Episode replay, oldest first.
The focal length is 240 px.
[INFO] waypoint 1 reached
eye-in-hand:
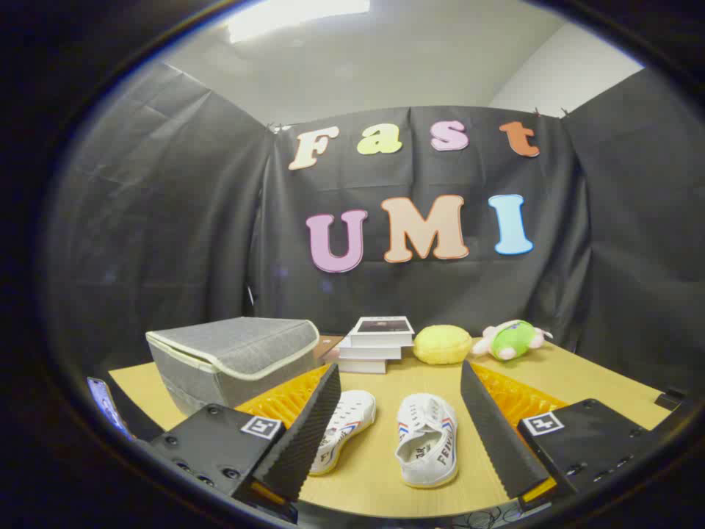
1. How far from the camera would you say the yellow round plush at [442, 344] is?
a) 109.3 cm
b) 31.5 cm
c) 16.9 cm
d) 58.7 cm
d) 58.7 cm
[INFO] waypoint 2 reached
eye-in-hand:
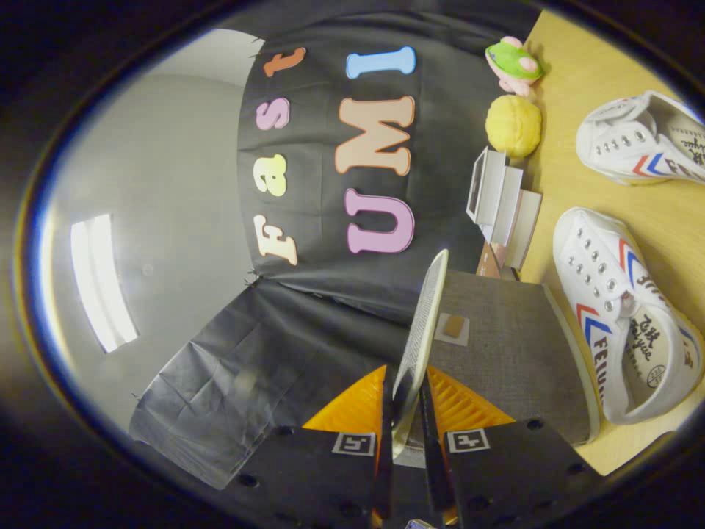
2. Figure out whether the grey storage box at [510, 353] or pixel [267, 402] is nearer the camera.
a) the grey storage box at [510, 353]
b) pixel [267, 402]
a) the grey storage box at [510, 353]
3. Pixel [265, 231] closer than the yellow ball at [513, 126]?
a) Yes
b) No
b) No
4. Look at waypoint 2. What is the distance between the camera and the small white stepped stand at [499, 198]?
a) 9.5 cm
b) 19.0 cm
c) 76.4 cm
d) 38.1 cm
d) 38.1 cm
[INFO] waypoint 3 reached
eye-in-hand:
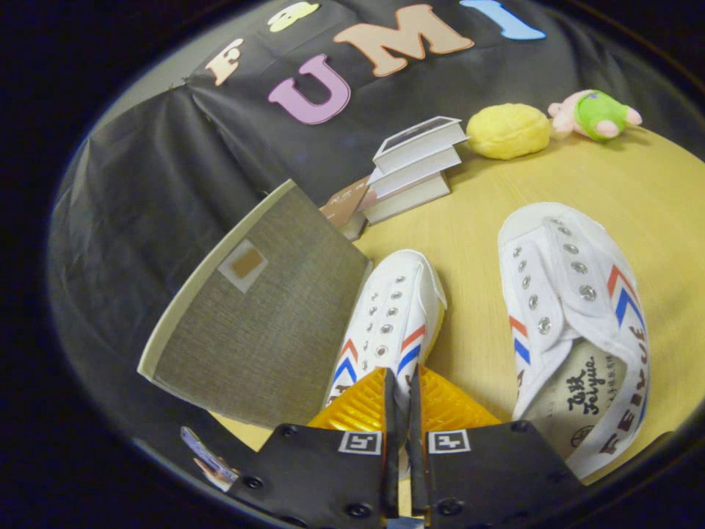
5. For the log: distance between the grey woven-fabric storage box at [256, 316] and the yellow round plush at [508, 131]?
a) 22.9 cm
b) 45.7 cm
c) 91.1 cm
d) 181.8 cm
b) 45.7 cm
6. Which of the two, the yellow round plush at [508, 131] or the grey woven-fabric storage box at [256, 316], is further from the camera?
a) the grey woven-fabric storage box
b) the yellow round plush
b) the yellow round plush
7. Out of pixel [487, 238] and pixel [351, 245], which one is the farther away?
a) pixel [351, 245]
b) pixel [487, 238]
a) pixel [351, 245]
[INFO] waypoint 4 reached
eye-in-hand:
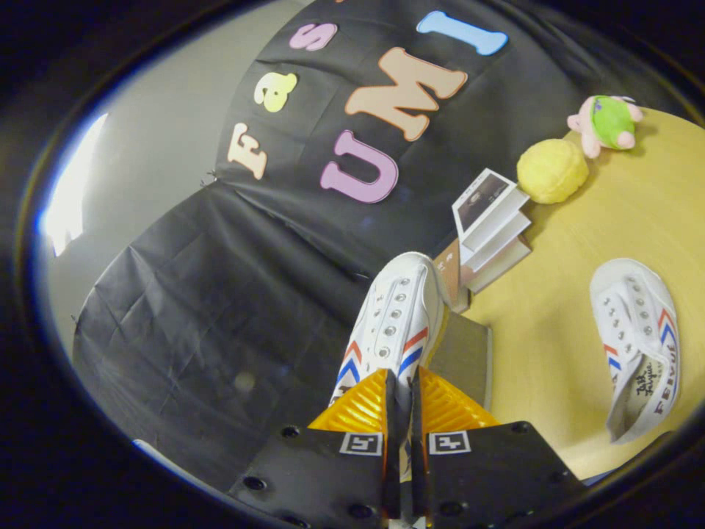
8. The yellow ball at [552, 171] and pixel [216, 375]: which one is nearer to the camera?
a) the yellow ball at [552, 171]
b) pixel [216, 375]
a) the yellow ball at [552, 171]
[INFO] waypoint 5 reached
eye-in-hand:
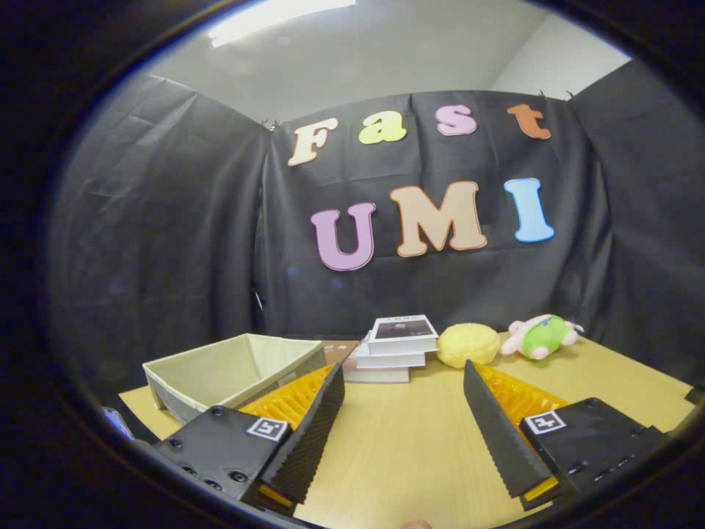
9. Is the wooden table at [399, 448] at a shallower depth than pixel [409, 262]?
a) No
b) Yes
b) Yes
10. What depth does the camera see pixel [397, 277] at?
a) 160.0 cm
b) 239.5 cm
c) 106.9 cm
c) 106.9 cm
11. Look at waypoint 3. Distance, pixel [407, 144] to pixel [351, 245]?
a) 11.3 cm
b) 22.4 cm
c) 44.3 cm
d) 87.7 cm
b) 22.4 cm
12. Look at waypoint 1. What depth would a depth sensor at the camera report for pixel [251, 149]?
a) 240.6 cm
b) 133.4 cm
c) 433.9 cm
b) 133.4 cm
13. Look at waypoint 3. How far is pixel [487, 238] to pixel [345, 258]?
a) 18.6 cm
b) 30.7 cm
a) 18.6 cm
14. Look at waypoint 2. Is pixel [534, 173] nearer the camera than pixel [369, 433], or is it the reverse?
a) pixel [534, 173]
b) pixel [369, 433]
b) pixel [369, 433]
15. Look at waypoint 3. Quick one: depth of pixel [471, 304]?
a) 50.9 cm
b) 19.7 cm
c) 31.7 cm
b) 19.7 cm
